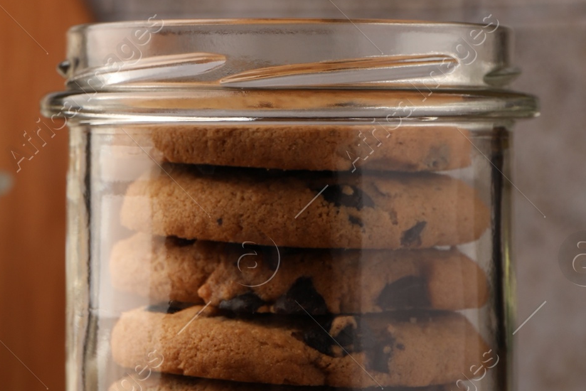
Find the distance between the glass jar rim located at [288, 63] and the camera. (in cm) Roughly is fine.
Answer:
40 cm
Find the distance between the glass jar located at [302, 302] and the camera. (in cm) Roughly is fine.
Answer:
39 cm
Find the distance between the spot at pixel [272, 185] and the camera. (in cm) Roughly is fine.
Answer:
39 cm
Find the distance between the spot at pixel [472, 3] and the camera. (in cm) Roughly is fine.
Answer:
71 cm
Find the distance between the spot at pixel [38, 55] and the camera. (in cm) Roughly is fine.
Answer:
70 cm
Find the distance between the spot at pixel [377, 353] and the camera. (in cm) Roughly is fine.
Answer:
39 cm
